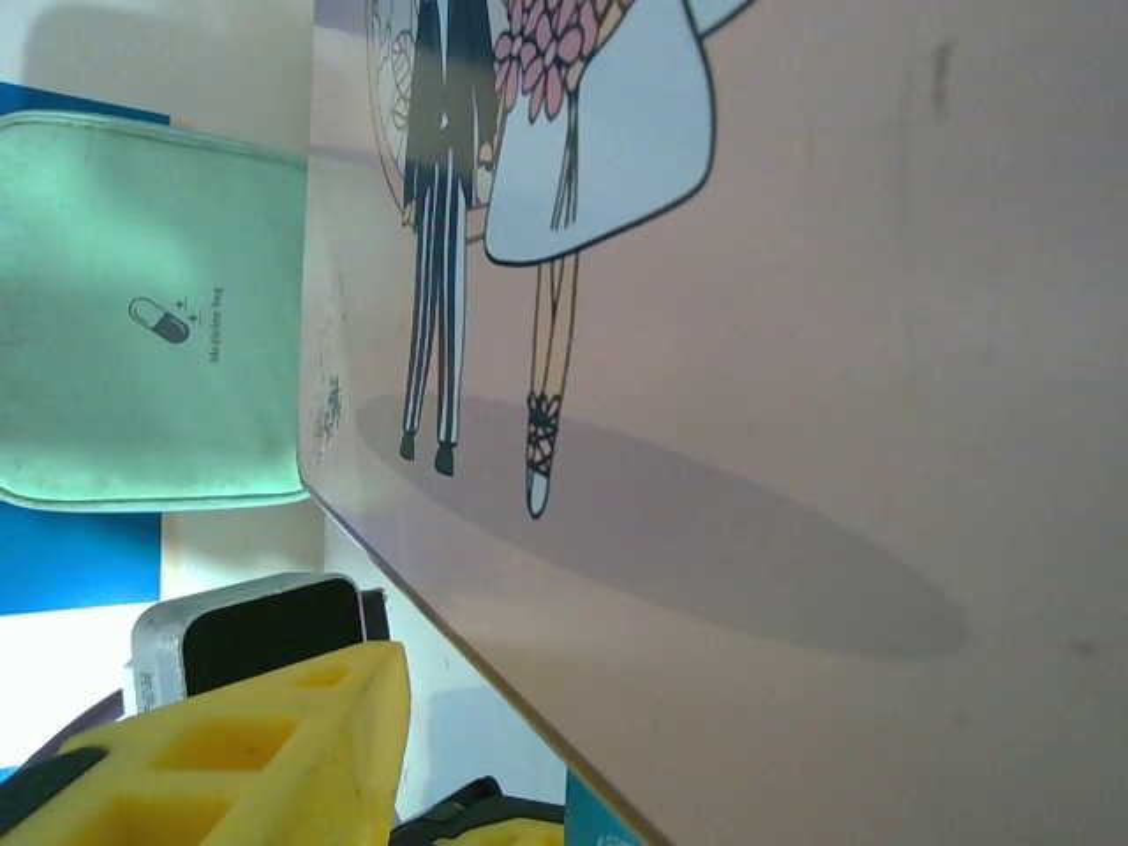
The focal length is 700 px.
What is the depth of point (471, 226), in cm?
8.3
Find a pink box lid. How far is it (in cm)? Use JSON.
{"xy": [794, 353], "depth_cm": 4.1}
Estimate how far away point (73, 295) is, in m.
0.449
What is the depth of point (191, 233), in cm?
48.1
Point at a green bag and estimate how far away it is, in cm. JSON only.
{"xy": [150, 318], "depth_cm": 47.1}
